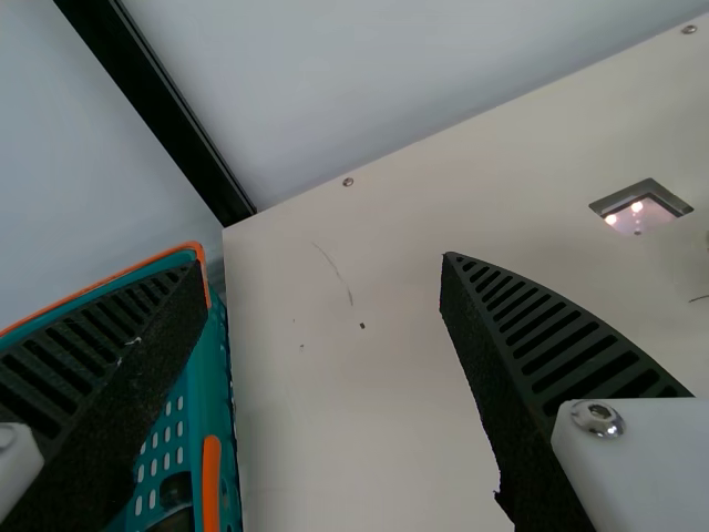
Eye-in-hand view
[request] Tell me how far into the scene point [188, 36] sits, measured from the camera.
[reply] 0.434 m.
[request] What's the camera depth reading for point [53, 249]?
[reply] 0.543 m.
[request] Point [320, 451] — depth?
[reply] 0.325 m.
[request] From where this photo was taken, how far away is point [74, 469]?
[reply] 0.074 m.
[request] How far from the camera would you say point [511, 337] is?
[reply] 0.094 m.
